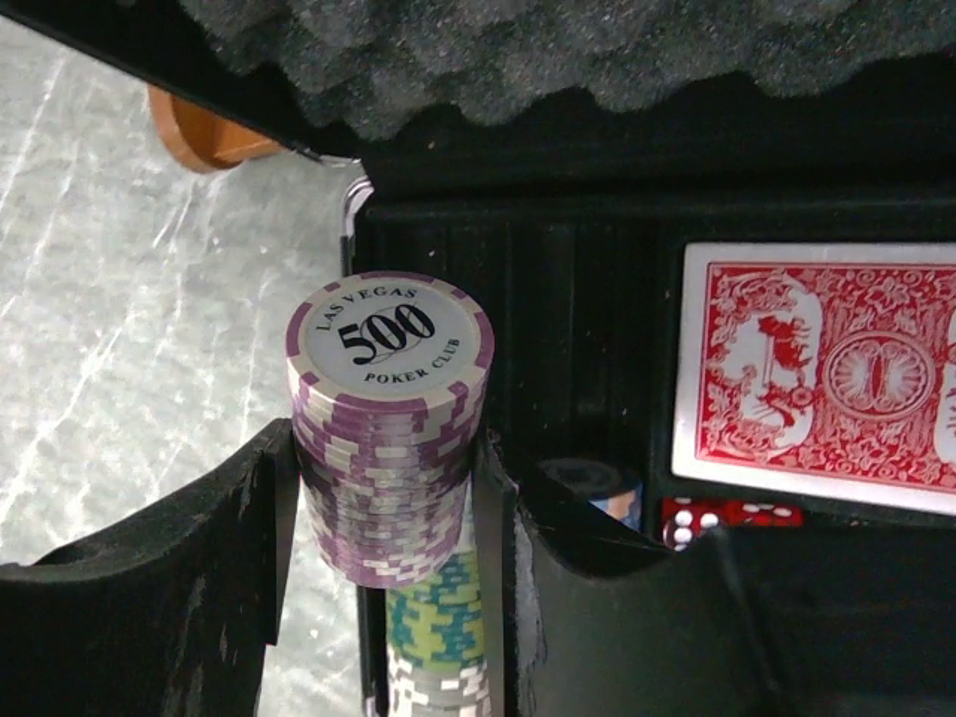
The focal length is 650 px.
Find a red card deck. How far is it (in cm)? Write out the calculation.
Position in the image: (858, 377)
Endpoints: (854, 245), (854, 499)
Size in the image = 499 − 245 = 254 px
True size ≈ 6.4 cm
Distance from the camera = focal length × true size ÷ size in the image = 650 × 6.4 ÷ 254 = 16.4 cm
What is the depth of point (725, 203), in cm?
15.0
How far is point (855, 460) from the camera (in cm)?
16.2
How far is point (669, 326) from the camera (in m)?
0.177
